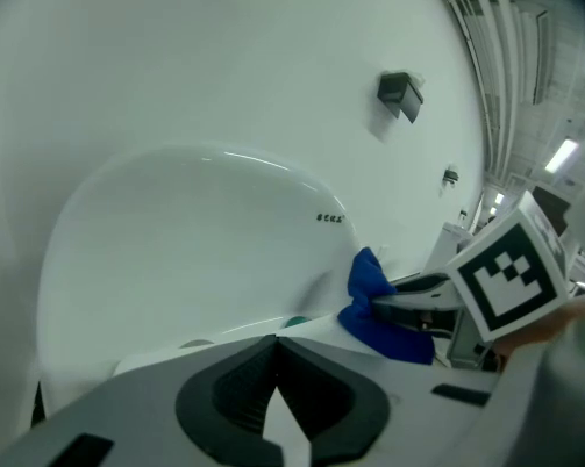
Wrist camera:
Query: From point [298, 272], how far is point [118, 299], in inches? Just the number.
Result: 7.7
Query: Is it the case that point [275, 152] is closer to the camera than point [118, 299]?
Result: No
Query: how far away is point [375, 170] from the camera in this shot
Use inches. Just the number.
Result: 27.0
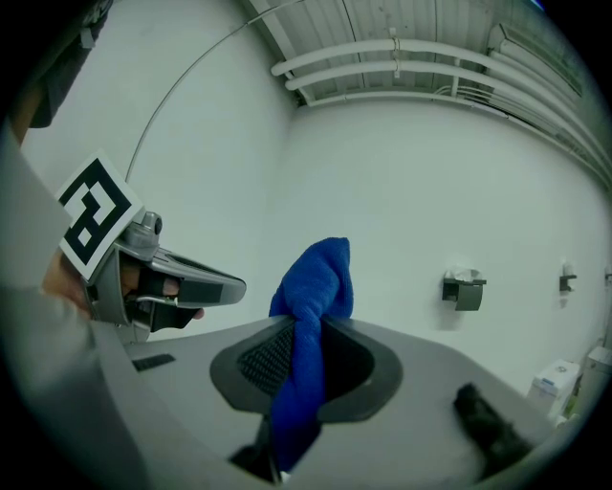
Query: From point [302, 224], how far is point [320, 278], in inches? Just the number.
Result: 27.2
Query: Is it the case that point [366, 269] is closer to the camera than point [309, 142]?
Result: Yes
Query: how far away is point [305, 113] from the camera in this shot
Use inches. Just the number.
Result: 39.6
